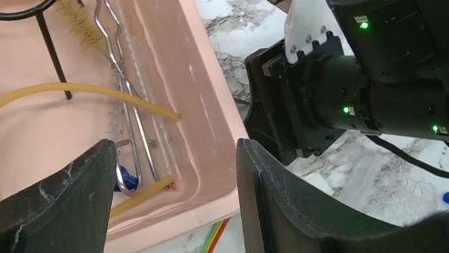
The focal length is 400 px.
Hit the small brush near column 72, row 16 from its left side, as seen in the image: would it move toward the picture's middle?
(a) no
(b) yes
b
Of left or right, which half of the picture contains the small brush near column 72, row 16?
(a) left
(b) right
a
